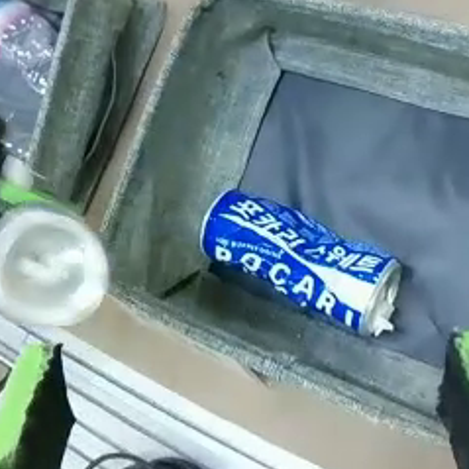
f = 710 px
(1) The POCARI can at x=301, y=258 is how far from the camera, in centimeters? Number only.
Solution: 43.9
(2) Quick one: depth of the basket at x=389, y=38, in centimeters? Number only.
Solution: 43.4
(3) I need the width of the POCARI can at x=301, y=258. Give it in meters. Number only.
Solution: 0.051
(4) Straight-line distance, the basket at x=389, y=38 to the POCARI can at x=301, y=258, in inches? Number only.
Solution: 5.8
